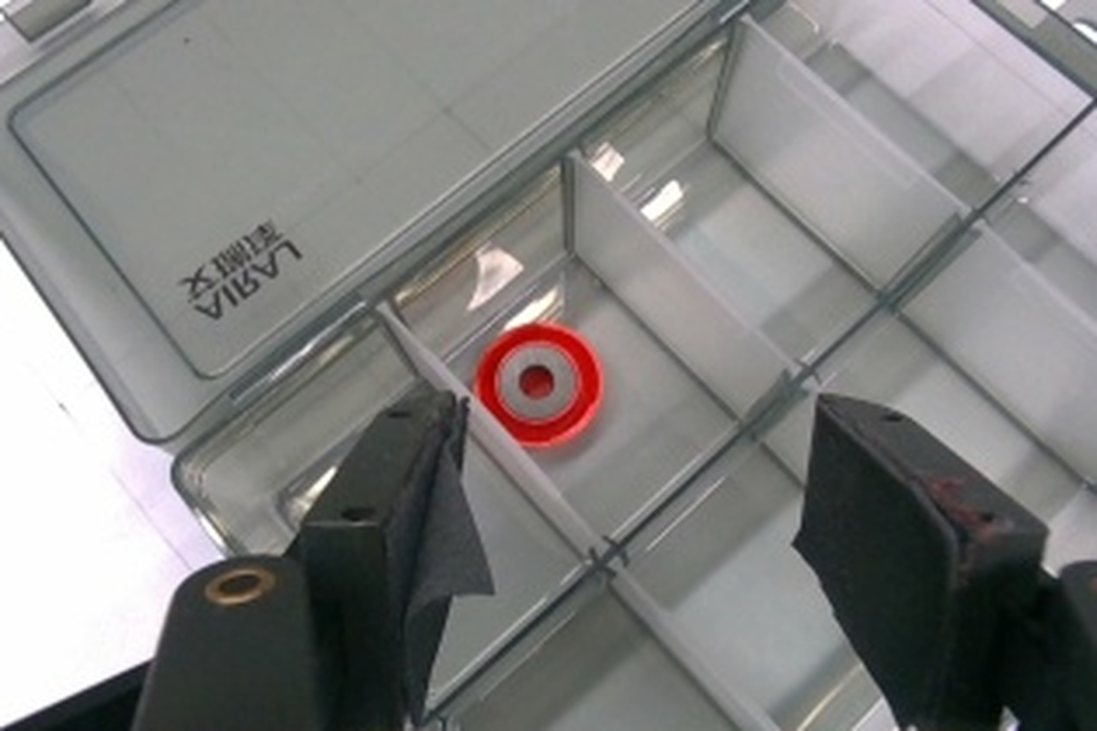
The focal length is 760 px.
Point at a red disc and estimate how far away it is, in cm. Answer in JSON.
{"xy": [538, 381], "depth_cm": 17.4}
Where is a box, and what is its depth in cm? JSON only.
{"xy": [865, 200], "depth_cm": 16.6}
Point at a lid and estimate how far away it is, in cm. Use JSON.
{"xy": [210, 147], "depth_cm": 19.7}
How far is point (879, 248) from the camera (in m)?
0.173
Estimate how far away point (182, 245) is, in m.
0.190
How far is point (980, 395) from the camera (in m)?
0.179
